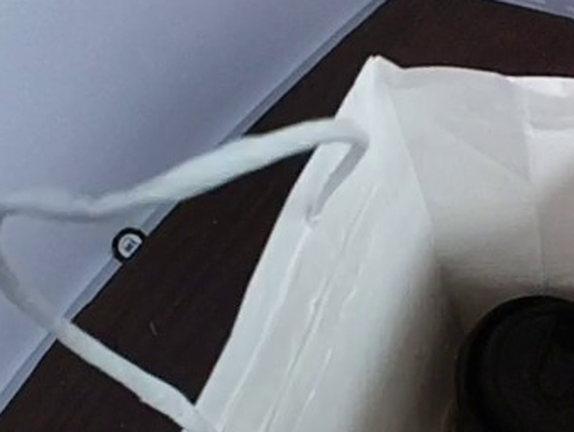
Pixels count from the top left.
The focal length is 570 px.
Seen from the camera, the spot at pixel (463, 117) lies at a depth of 19.4cm.
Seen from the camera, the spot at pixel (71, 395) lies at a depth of 48.3cm.
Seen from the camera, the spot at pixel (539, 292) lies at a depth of 25.1cm.
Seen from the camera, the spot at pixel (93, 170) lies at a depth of 54.7cm.
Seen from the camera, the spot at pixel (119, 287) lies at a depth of 54.8cm.
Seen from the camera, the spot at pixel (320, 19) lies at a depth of 70.7cm.
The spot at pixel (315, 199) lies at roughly 17.6cm from the camera.
